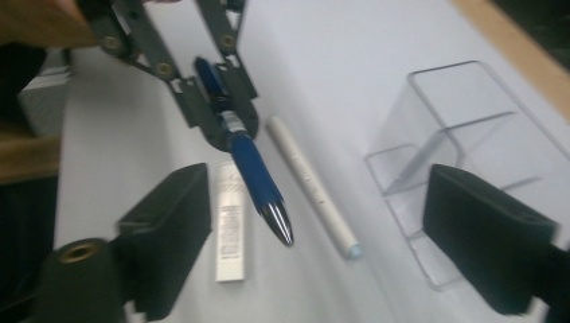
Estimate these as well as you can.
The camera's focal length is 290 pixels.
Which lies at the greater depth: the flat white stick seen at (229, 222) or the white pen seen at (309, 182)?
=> The white pen is the farther one.
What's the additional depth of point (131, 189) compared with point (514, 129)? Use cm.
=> Depth difference is 5.4 cm.
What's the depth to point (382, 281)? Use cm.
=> It's about 22.0 cm away.
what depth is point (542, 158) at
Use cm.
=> 18.0 cm.
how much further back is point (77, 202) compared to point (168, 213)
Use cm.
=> 16.4 cm, approximately.
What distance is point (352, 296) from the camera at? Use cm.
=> Point (352, 296) sits about 21.3 cm away.
